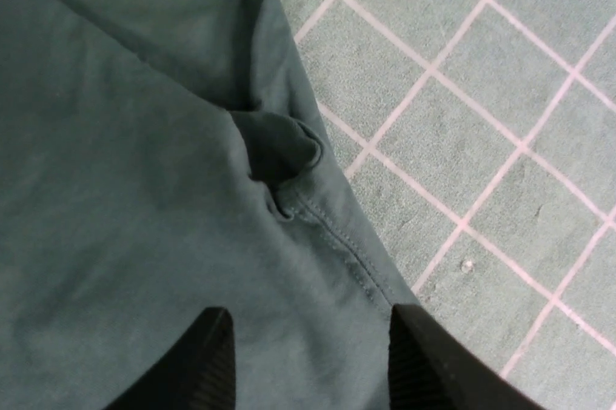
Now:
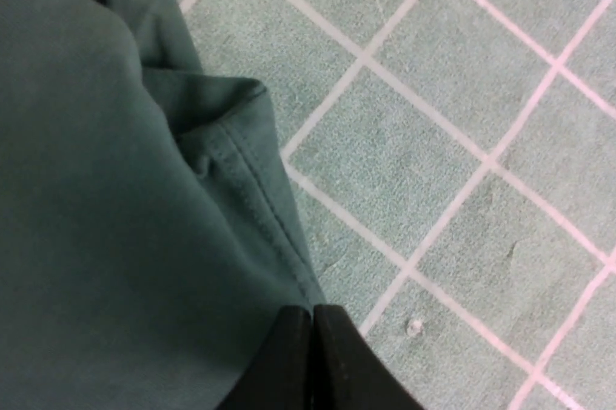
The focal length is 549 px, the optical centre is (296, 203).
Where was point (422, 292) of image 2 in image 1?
[473, 241]
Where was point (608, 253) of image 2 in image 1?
[607, 213]
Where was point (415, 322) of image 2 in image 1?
[467, 262]
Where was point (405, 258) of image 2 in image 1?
[461, 217]
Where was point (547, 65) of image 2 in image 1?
[567, 73]
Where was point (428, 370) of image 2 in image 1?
[476, 296]
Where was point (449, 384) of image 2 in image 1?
[491, 306]
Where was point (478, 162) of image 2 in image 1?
[514, 147]
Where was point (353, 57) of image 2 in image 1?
[423, 69]
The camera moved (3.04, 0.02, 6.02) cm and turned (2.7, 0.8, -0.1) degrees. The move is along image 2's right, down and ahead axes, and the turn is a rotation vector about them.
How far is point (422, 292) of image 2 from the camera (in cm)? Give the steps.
In image 1: (473, 241)
Lens distortion: small
With the camera's turn undone = (473, 241) rotated by (-2.7, -0.8, 0.1) degrees = (465, 267)
Disparity in x = 465 - 422 = 43 px
Pixels from centre = 465 - 296 = 169 px
Depth = (focal length × move right - pixels from centre × move ahead) / disparity = (549 × 3.04 - 169 × 6.02) / 43 = (1668.96 - 1017.38) / 43 = 651.58 / 43 = 15.2 cm
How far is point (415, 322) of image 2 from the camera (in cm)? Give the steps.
In image 1: (467, 262)
Lens distortion: small
With the camera's turn undone = (467, 262) rotated by (-2.7, -0.8, 0.1) degrees = (460, 288)
Disparity in x = 460 - 415 = 45 px
Pixels from centre = 460 - 296 = 164 px
Depth = (focal length × move right - pixels from centre × move ahead) / disparity = (549 × 3.04 - 164 × 6.02) / 45 = (1668.96 - 987.28) / 45 = 681.68 / 45 = 15.1 cm
